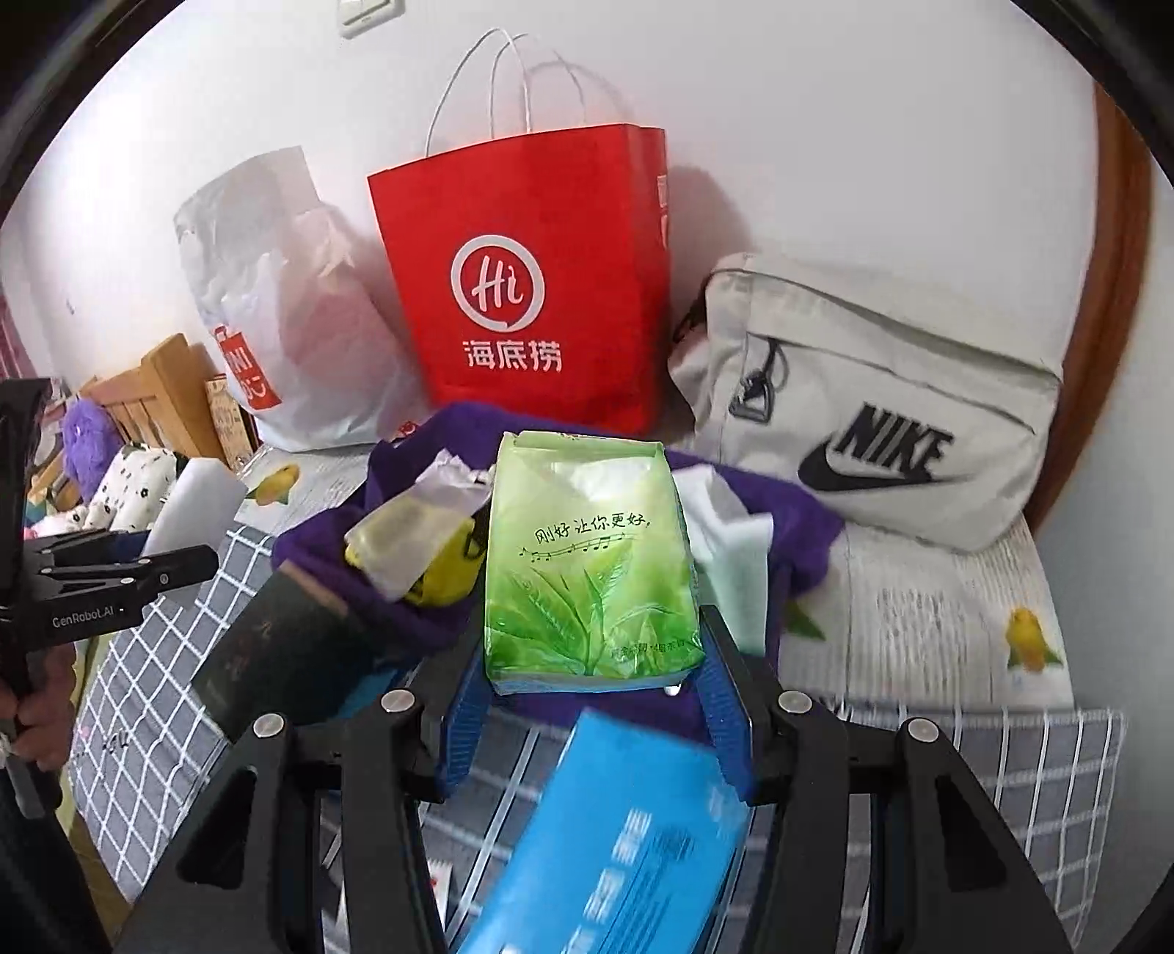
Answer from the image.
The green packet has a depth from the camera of 11.3cm.
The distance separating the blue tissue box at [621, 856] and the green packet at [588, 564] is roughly 12.8cm.
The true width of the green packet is 5.3cm.
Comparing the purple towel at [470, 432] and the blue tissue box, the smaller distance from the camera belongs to the blue tissue box.
